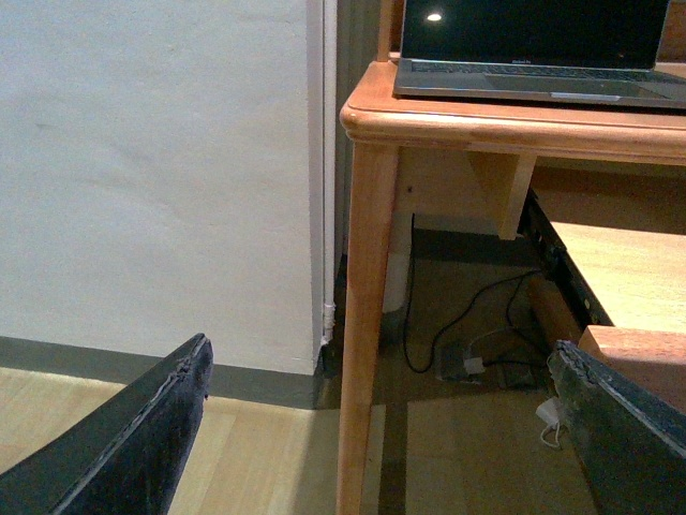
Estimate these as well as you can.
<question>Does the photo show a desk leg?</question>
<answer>Yes.</answer>
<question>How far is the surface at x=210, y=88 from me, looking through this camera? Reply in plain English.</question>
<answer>The surface at x=210, y=88 appears at a camera distance of 64.5 centimeters.</answer>
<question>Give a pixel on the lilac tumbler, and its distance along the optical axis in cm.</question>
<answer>The camera can't see the lilac tumbler from here.</answer>
